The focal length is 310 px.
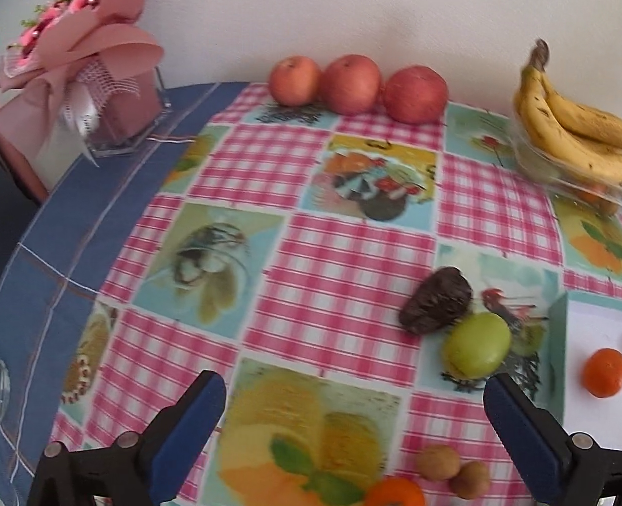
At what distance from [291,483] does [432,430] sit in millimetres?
98

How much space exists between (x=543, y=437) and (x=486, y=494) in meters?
0.14

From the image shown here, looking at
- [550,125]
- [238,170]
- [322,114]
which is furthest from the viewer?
[322,114]

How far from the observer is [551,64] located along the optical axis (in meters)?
0.26

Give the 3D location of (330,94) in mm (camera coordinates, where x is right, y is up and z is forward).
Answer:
(18, 188, 333)

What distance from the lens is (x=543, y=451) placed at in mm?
51

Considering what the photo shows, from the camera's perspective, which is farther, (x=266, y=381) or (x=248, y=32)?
(x=248, y=32)

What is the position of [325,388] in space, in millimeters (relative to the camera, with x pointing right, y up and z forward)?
(8, -88, 190)

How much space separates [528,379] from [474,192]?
176mm

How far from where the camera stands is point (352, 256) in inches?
9.54

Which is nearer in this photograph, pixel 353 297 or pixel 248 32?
pixel 353 297

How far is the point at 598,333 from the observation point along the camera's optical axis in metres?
0.17

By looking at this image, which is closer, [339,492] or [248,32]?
[339,492]

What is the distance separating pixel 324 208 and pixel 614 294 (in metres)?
0.29

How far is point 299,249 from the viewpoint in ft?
0.82

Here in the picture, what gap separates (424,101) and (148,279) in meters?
0.33

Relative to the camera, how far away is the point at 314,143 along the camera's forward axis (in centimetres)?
31.8

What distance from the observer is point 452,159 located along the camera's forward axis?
11.59 inches

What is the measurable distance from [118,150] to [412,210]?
0.41 m

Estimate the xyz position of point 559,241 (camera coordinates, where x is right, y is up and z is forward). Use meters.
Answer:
(0.226, 0.016, 0.219)

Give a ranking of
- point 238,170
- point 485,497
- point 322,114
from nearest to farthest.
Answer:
point 485,497
point 238,170
point 322,114

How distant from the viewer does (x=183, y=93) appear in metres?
0.46

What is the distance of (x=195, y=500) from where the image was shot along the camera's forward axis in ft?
0.50
